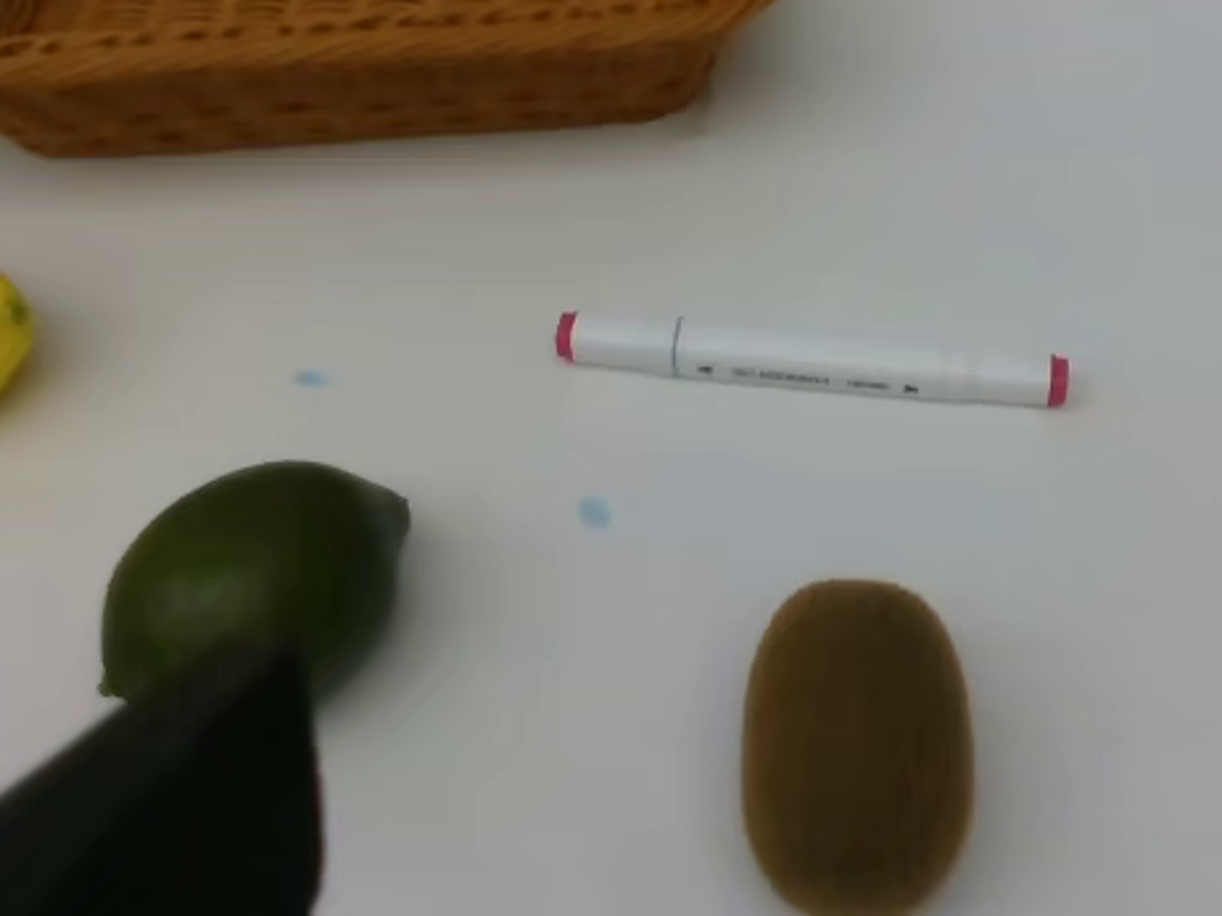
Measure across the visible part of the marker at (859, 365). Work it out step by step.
Actual span ≈ 15.4 cm
Edges: (555, 335), (1067, 387)
Span in the image = √((1067 − 555)² + (387 − 335)²) = 515 px
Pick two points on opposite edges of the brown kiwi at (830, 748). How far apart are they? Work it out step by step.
Actual span ≈ 5.1 cm
Edges: (745, 748), (969, 748)
Span in the image = 969 − 745 = 224 px
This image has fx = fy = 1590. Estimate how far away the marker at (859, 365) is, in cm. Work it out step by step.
Distance from the camera = focal length × actual span / span in the image = 1590 × 15.4 / 515 = 47.5 cm
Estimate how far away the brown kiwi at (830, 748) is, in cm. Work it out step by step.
Distance from the camera = focal length × actual span / span in the image = 1590 × 5.1 / 224 = 36.2 cm
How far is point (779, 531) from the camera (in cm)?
44.3
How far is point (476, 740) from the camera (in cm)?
40.0
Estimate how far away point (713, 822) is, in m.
0.39
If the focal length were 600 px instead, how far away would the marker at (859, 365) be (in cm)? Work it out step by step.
Distance from the camera = focal length × actual span / span in the image = 600 × 15.4 / 515 = 17.9 cm
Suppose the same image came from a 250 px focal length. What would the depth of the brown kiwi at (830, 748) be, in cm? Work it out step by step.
Distance from the camera = focal length × actual span / span in the image = 250 × 5.1 / 224 = 5.7 cm
